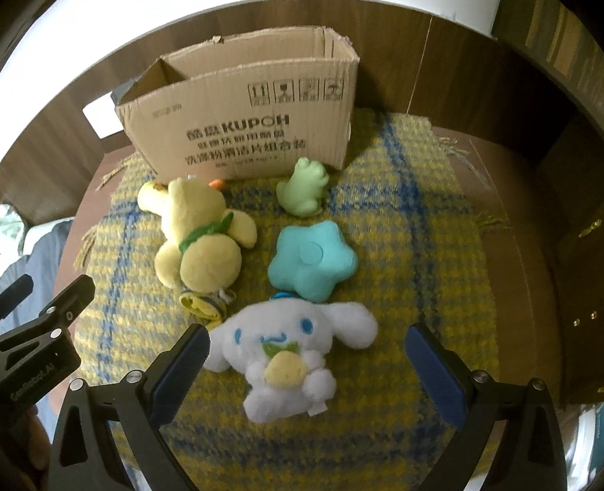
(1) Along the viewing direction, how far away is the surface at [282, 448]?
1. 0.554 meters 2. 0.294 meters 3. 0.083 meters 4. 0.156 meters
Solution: 4
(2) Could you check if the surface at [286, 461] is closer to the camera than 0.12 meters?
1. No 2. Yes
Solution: 1
